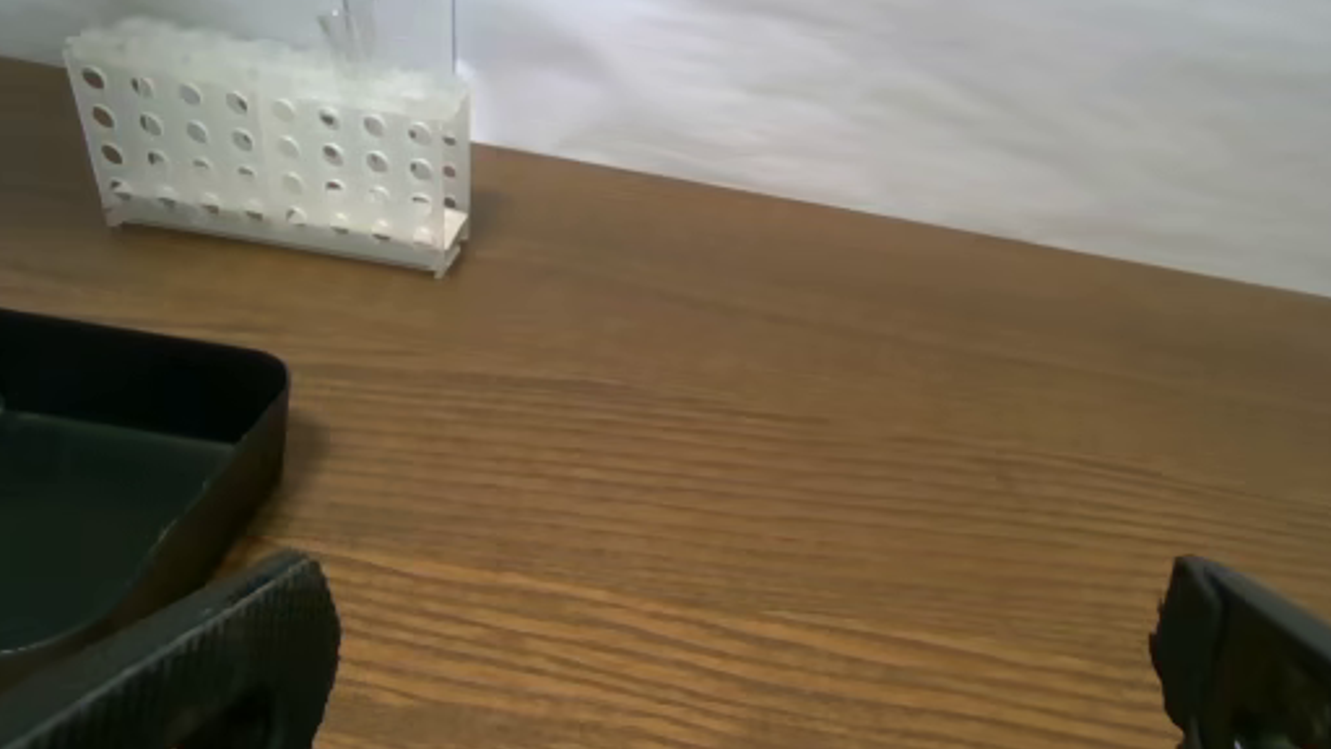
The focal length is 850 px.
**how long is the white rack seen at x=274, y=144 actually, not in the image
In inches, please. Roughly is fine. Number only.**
8

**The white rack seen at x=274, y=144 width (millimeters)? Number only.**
102

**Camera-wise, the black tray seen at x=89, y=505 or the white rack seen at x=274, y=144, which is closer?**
black tray

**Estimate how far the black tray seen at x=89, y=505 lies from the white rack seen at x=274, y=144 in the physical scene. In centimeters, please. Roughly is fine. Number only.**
21

